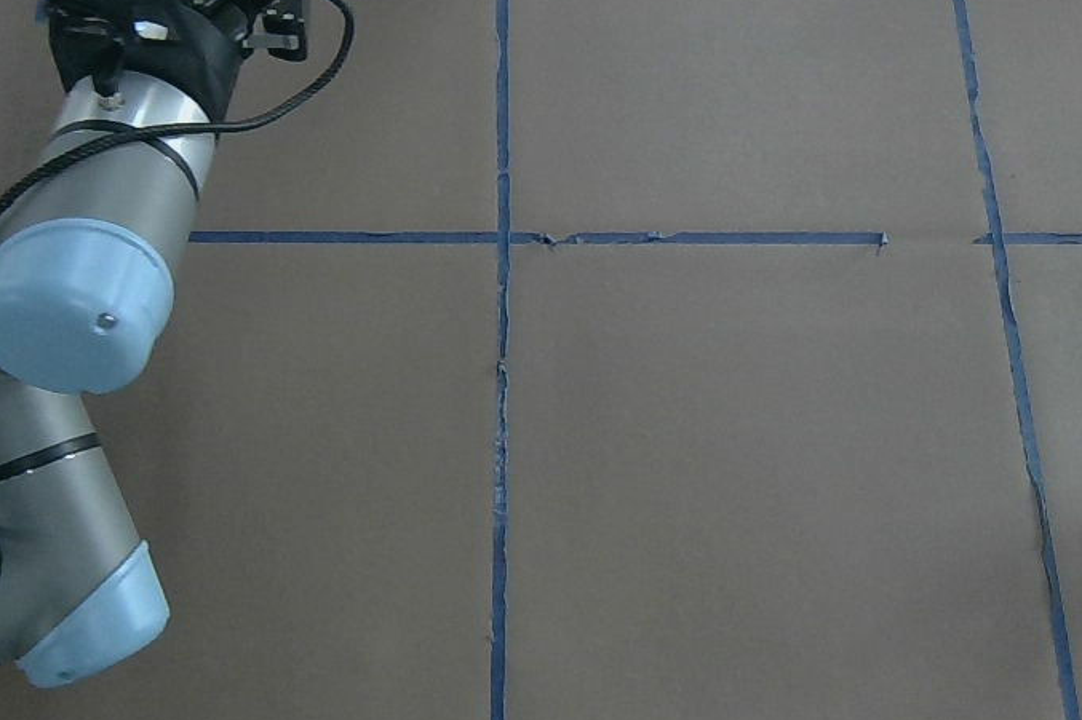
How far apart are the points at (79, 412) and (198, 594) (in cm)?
25.8
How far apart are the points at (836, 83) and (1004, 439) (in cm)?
32.8
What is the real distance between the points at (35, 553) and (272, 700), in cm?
27.6
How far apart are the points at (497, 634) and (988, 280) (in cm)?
47.6
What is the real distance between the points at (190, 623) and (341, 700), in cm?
12.1
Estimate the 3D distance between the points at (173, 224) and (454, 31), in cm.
50.6
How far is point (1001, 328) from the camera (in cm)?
87.0
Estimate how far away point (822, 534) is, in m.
0.817
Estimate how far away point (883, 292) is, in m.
0.886
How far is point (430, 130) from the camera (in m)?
0.932
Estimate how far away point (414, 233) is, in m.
0.900
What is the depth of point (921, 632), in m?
0.790
